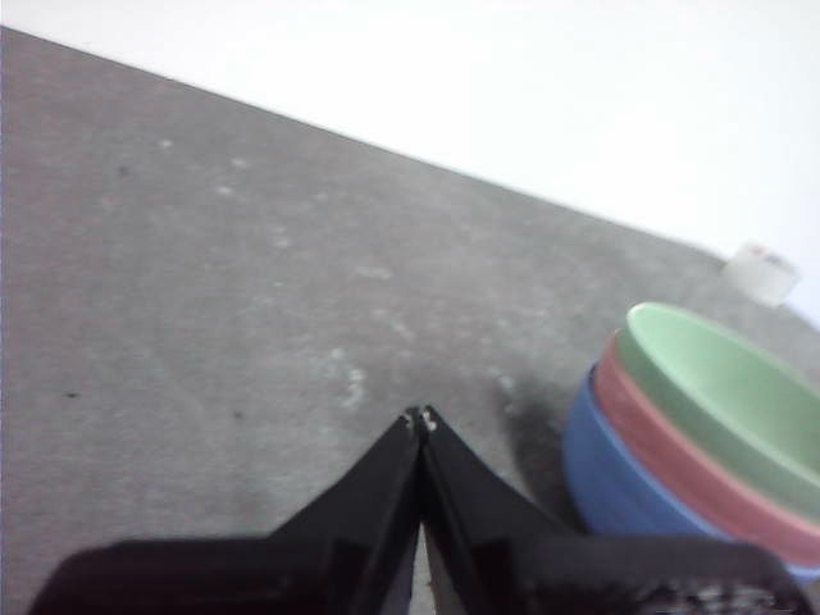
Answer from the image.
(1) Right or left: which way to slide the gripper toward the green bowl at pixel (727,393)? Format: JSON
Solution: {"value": "right"}
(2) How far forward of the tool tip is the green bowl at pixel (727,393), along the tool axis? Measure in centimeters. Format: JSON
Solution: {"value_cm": 21.1}
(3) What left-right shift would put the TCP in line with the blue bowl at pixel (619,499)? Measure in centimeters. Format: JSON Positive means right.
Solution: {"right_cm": 9.4}
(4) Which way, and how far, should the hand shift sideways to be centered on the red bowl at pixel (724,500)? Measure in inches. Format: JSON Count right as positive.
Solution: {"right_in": 4.9}
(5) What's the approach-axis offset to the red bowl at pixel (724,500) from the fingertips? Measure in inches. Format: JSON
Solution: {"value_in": 3.3}
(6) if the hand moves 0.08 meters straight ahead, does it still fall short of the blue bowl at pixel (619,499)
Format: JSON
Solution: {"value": true}
